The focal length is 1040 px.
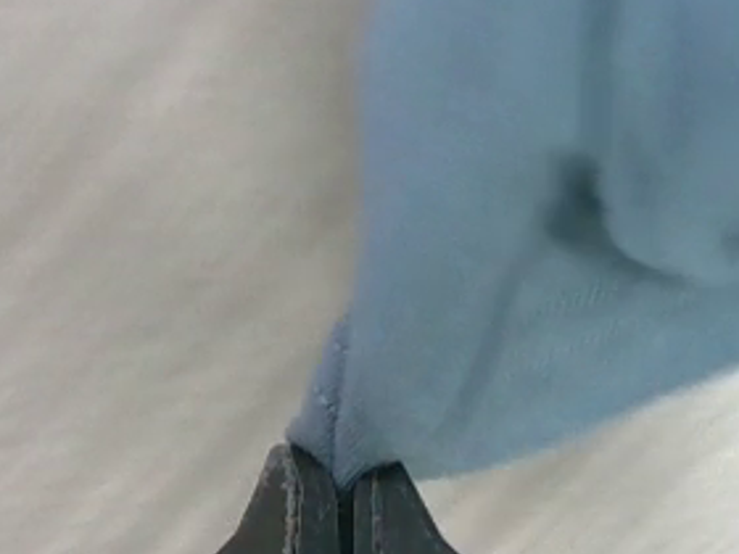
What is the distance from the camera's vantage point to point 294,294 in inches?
8.20

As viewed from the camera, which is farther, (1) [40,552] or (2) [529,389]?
(1) [40,552]

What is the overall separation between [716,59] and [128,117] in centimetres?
11.4

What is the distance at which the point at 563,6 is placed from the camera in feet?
0.618

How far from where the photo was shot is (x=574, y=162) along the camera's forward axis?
189mm

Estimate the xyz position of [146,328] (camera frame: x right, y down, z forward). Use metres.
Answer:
(-0.047, 0.011, 0.217)

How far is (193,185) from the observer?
21.2 cm

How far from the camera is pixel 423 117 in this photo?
193mm

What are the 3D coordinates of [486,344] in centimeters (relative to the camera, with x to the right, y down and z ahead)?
(2.1, 1.2, 19.0)

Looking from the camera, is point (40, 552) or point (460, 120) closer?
point (460, 120)

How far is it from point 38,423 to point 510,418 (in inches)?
4.09

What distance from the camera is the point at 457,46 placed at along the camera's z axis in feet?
0.627

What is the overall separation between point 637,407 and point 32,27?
0.473 feet

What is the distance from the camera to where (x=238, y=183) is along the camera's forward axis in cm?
21.0

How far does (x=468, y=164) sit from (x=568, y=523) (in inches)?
2.82

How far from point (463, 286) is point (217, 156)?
5.8 centimetres

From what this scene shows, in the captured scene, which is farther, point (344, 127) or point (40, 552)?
point (40, 552)

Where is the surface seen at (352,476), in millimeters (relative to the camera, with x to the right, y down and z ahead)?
(-2, 25, 129)

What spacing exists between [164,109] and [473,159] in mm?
65

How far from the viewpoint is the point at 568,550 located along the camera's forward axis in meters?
0.198

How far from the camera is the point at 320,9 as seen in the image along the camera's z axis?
0.203m
